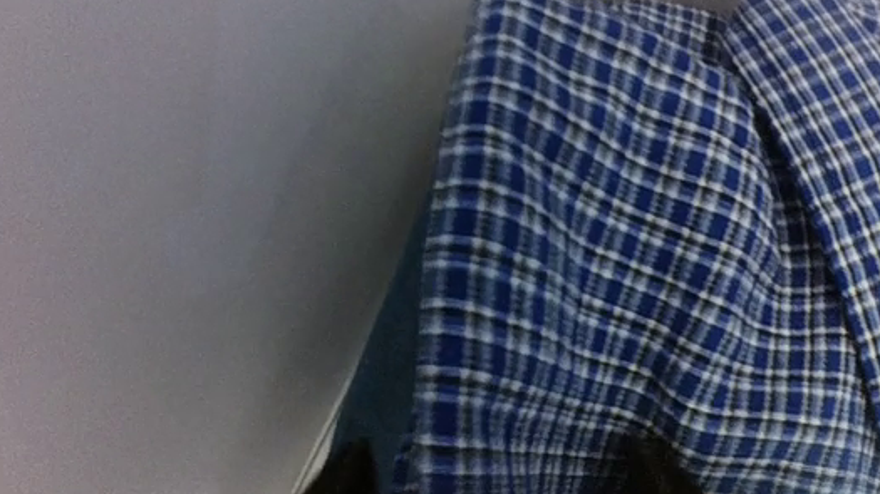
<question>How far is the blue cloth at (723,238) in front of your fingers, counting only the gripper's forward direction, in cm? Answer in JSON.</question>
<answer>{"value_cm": 2.2}</answer>
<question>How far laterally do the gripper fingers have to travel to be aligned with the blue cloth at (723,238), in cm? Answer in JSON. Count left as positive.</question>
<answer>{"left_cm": -4.1}</answer>
